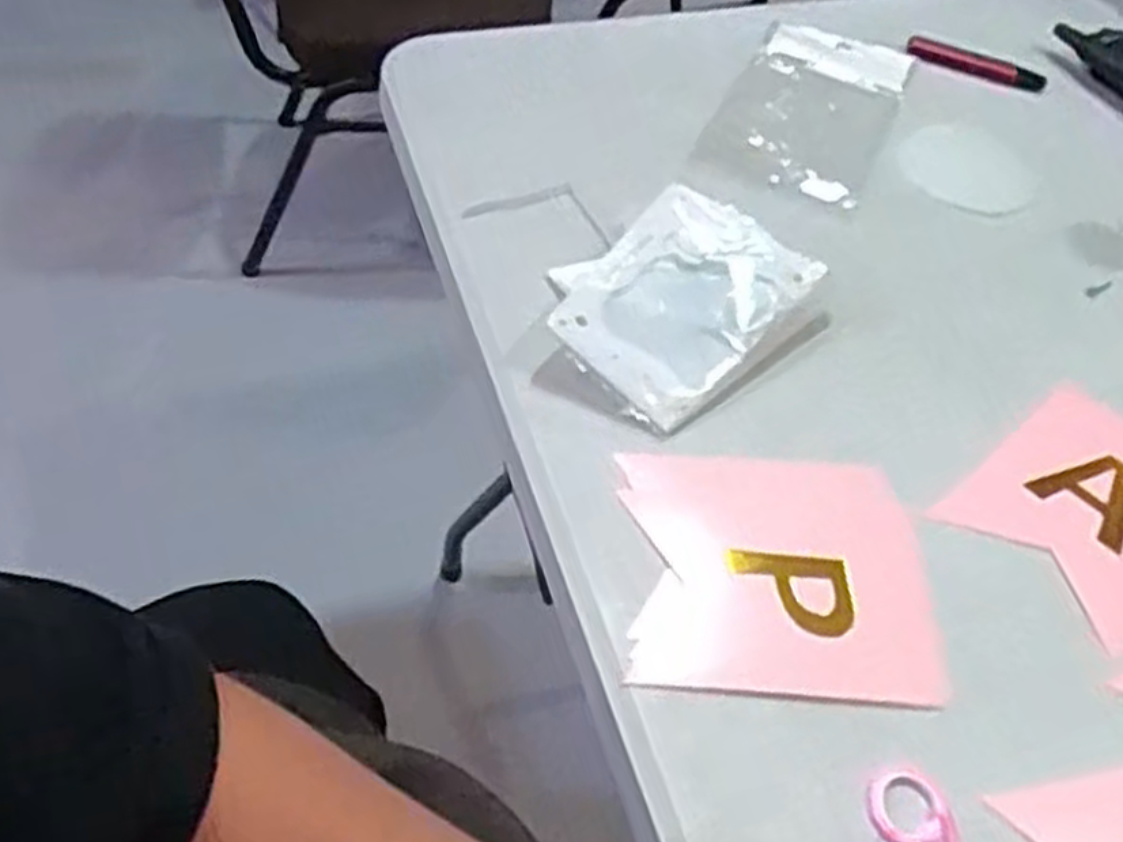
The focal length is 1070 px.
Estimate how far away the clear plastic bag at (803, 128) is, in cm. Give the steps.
Edge pixels: (733, 83), (886, 138)
Physical size ~ 13.6 cm
Apparent size = sqrt((886 - 733)**2 + (138 - 83)**2) = 163 px
Depth = focal length * physical size / apparent size = 1070 * 13.6 / 163 = 89.3 cm
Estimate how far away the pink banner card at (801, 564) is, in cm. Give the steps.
Edge pixels: (627, 635), (941, 637)
Physical size ~ 17.5 cm
Apparent size = sqrt((941 - 627)**2 + (637 - 635)**2) = 314 px
Depth = focal length * physical size / apparent size = 1070 * 17.5 / 314 = 59.6 cm
